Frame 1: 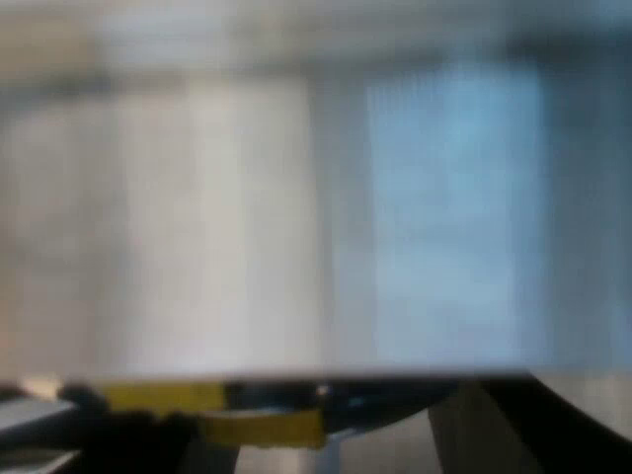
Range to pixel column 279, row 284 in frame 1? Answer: 4.7 inches
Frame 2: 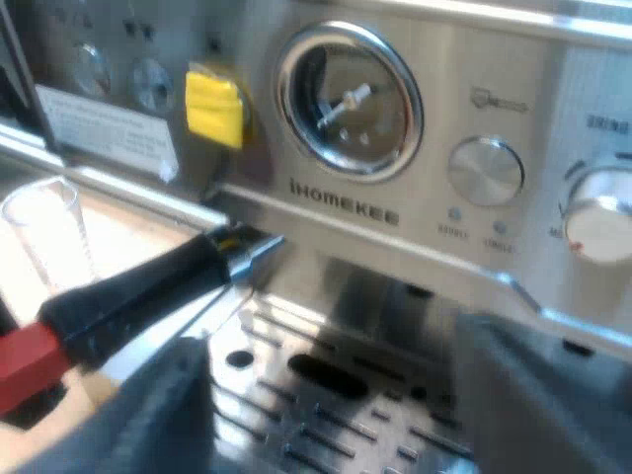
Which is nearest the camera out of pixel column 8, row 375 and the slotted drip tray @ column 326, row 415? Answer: pixel column 8, row 375
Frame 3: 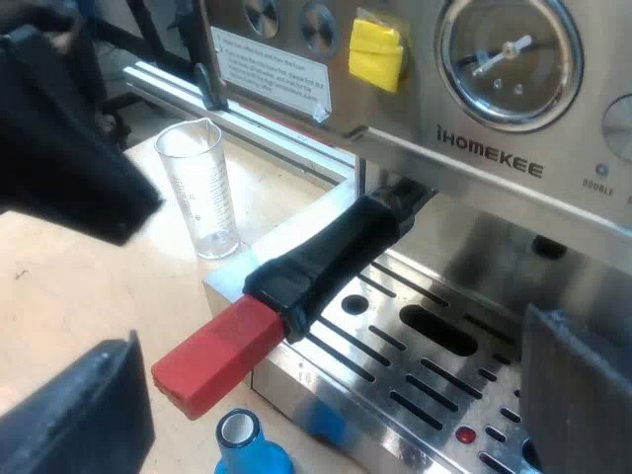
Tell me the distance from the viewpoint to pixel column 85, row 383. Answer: 3.3 inches
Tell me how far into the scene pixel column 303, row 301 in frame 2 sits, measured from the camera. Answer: 16.6 inches
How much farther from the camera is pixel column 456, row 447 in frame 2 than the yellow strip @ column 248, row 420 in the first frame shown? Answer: 8.7 inches
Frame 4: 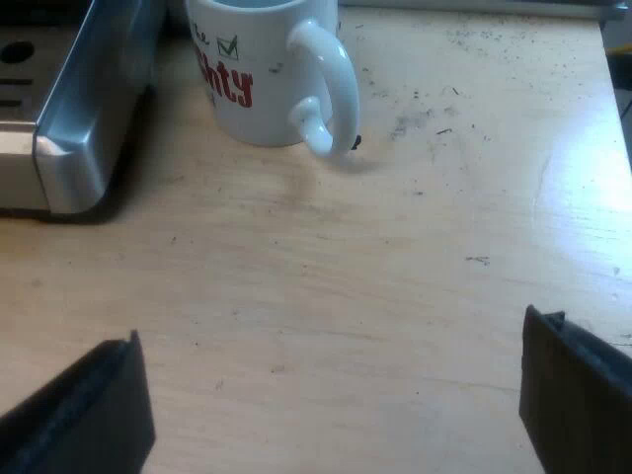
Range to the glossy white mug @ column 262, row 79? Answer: 12.6 inches
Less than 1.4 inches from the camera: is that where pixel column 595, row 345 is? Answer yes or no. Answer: no
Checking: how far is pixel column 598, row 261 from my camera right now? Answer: 12.7 inches
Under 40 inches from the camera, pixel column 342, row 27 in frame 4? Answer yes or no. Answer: yes
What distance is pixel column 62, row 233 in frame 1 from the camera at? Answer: 4.9 inches
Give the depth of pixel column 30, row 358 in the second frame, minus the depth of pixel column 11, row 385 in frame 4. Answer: -1.7 inches
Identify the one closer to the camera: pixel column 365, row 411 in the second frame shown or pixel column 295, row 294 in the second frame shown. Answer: pixel column 365, row 411 in the second frame shown
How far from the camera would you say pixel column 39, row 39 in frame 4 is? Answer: 13.3 inches
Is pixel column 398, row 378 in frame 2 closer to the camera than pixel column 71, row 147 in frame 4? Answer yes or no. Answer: no
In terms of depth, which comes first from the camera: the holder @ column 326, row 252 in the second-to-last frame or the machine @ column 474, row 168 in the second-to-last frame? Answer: the machine
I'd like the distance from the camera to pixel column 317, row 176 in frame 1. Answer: 4.7 inches
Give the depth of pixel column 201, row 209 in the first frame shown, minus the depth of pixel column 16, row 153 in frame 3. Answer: -3.2 inches
